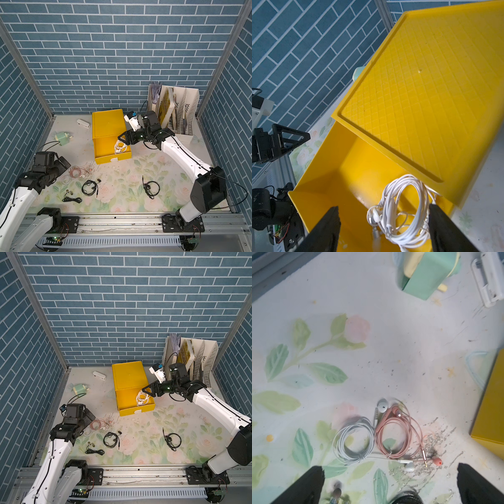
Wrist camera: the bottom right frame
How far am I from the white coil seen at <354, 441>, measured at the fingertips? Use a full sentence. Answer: Distance from the claw tips to the white coil seen at <354, 441> is estimated at 0.13 meters.
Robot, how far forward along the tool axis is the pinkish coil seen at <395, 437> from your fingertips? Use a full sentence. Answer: The fingertips would come level with the pinkish coil seen at <395, 437> after a forward move of 0.11 meters.
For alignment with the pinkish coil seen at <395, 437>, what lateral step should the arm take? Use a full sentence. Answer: Centering the tool tip on the pinkish coil seen at <395, 437> calls for a sideways translation of 0.01 meters right.
